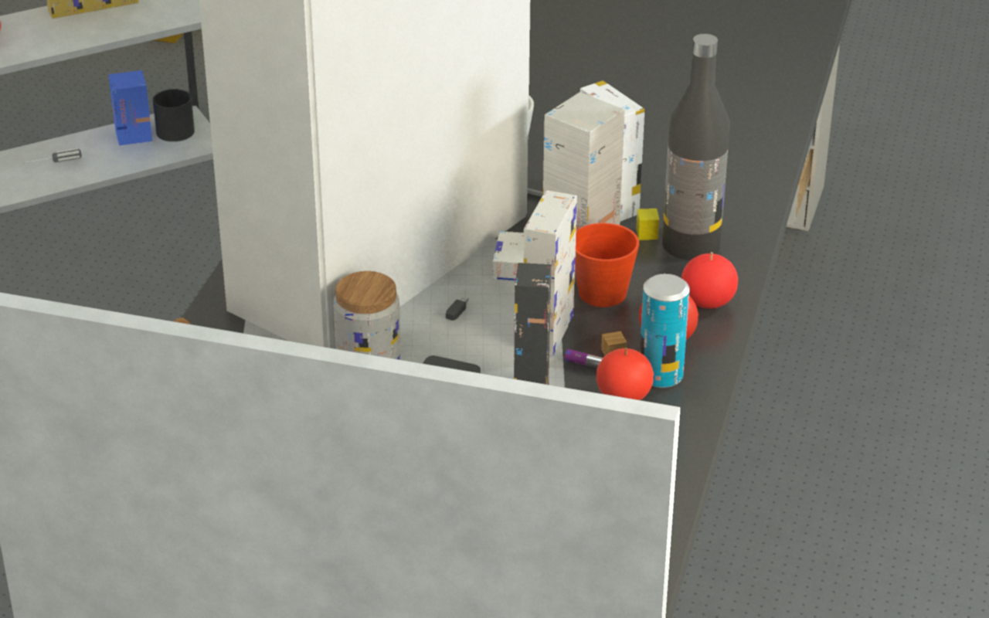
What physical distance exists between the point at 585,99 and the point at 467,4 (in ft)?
0.786

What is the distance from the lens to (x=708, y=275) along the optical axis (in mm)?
2532

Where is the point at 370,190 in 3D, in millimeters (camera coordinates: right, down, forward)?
(-147, -140, 2430)

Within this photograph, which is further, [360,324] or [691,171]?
[691,171]

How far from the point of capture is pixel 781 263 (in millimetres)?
3967

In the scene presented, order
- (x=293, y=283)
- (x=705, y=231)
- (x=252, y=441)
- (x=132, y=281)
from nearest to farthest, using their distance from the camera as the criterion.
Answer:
1. (x=252, y=441)
2. (x=293, y=283)
3. (x=705, y=231)
4. (x=132, y=281)

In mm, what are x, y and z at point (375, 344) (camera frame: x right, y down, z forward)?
(-141, 42, 2419)

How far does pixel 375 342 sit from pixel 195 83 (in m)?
2.111

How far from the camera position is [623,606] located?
198.6cm

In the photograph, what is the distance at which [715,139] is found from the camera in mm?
2561

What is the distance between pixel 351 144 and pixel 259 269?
0.220m

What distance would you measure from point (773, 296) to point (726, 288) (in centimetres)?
136.2

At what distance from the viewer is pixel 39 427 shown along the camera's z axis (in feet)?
6.768

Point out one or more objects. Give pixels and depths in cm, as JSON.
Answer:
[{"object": "box", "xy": [532, 323], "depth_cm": 233.2}]

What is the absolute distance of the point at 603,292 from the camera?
2.557 meters

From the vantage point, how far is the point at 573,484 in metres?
1.915

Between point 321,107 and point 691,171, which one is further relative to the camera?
point 691,171

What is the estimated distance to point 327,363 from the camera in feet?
6.273
